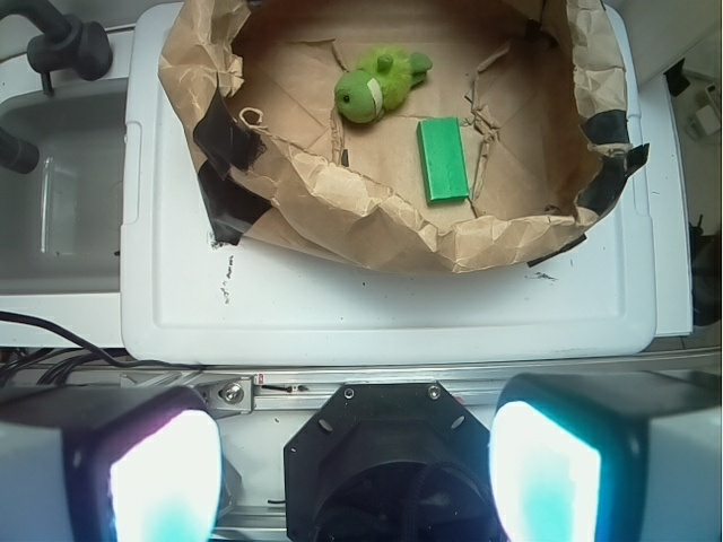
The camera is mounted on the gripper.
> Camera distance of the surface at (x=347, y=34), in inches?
11.4 inches
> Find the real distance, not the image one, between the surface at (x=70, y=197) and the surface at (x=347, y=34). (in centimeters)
27.6 centimeters
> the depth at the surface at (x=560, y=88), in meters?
0.272 meters
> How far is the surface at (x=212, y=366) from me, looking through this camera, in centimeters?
28.7 centimeters
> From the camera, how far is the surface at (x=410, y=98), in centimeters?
29.1 centimeters
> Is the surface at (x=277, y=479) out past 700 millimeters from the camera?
no
